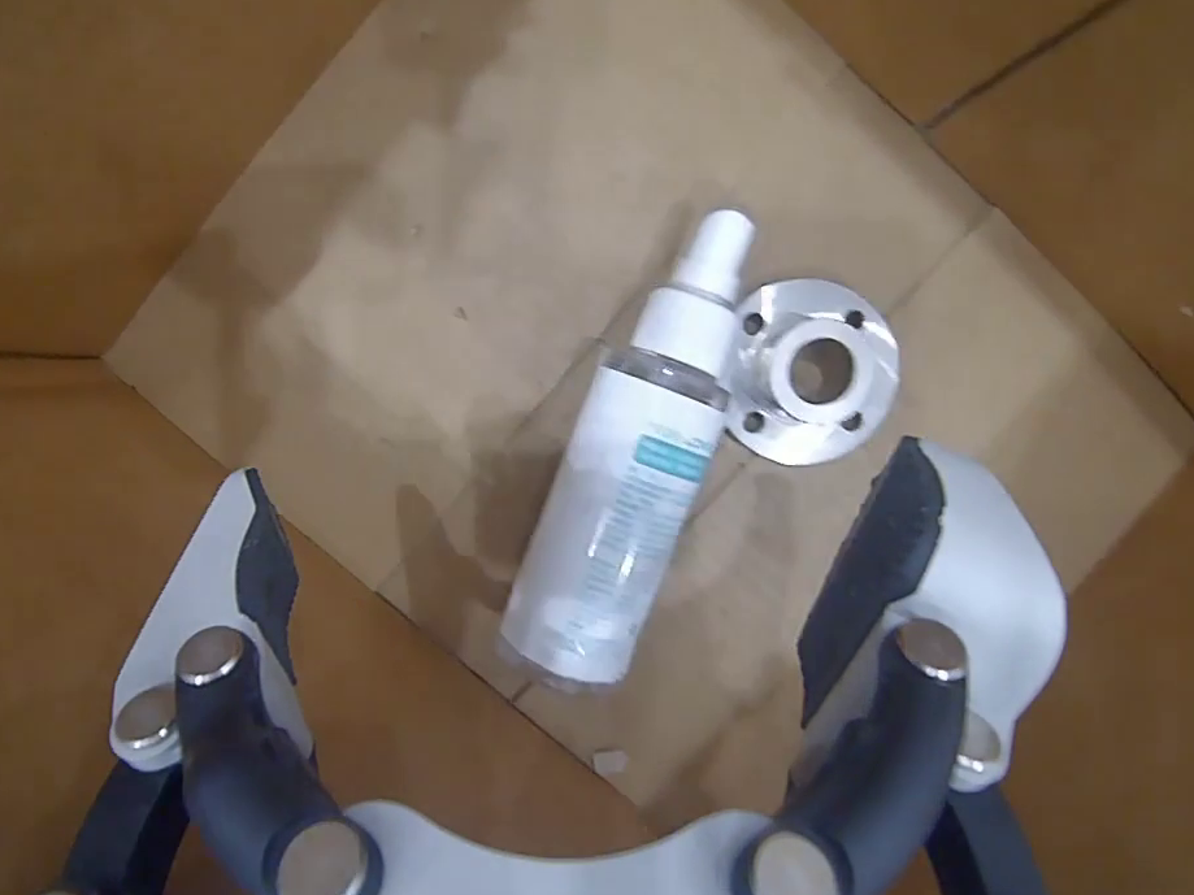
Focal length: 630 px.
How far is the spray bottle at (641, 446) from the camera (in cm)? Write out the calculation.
True size ≈ 3.7 cm
Edges: (577, 422), (705, 471)
Size in pixels = √((705 - 577)² + (471 - 422)²) = 137 px
Depth = focal length · true size / size in pixels = 630 · 3.7 / 137 = 17.0 cm
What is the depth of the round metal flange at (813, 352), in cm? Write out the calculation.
True size ≈ 5.6 cm
Edges: (809, 464), (817, 279)
Size in pixels = √((817 - 809)² + (464 - 279)²) = 185 px
Depth = focal length · true size / size in pixels = 630 · 5.6 / 185 = 19.1 cm
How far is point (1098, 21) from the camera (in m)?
0.107
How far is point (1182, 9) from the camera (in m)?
0.092
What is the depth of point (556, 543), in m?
0.170
